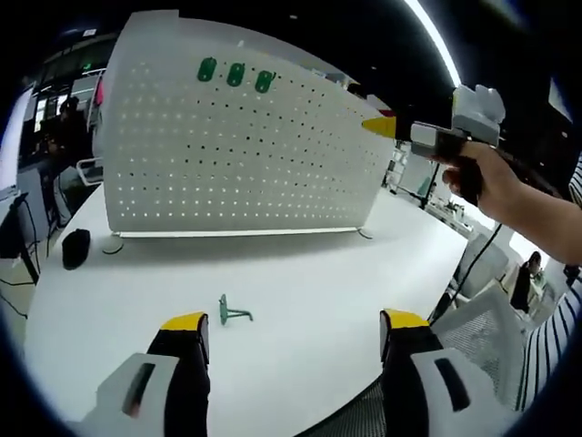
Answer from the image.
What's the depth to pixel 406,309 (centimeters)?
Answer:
The depth is 32.1 centimeters.
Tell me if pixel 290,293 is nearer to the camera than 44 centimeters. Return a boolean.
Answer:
true
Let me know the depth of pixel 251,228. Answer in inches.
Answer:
Looks like 16.6 inches.
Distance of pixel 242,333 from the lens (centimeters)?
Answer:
Roughly 21.2 centimeters from the viewpoint.
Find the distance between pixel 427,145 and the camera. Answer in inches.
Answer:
Somewhere near 6.6 inches.
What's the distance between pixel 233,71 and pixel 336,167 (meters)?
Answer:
Somewhere around 0.320 meters.
